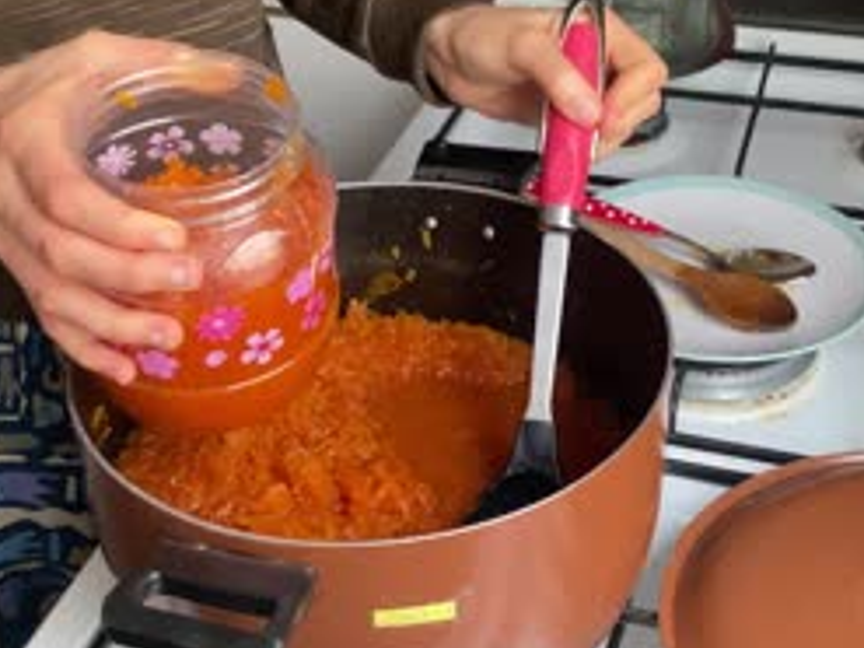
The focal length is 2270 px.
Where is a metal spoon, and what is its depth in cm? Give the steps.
Pixel: (711, 257)
Opposite edges: (526, 190), (809, 274)
Span in the image = √((809 - 526)² + (274 - 190)²) = 295 px
Actual span ≈ 16.4 cm
Depth = focal length × actual span / span in the image = 2270 × 16.4 / 295 = 126.2 cm
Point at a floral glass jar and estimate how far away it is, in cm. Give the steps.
Pixel: (232, 229)
Opposite edges: (197, 54), (250, 422)
Span in the image = √((250 - 197)² + (422 - 54)²) = 372 px
Actual span ≈ 15.4 cm
Depth = focal length × actual span / span in the image = 2270 × 15.4 / 372 = 94.0 cm
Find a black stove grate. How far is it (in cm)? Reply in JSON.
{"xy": [757, 103], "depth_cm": 145.0}
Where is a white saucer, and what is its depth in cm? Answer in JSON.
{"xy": [774, 229], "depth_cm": 130.6}
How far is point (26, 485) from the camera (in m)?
1.230
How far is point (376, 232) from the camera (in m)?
1.124
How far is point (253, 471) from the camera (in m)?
0.989
